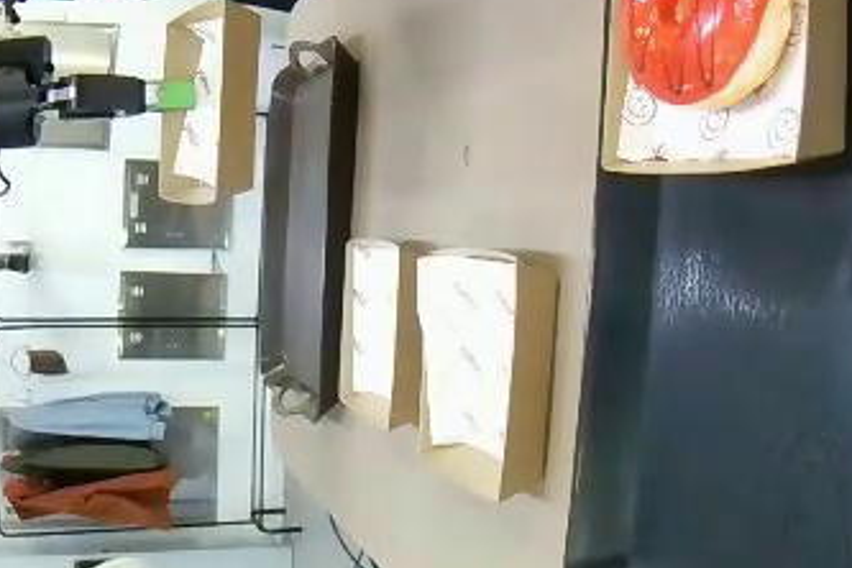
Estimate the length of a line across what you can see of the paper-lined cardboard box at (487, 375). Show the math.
Physical size ≈ 15.0 cm
Edges: (487, 252), (487, 497)
Apparent size = 497 - 252 = 245 px
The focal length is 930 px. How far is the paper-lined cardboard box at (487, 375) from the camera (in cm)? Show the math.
Depth = focal length · physical size / apparent size = 930 · 15.0 / 245 = 56.9 cm
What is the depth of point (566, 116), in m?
0.50
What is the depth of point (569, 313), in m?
0.51
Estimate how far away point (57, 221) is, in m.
4.16
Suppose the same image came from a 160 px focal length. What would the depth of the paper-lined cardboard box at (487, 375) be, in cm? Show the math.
Depth = focal length · physical size / apparent size = 160 · 15.0 / 245 = 9.8 cm
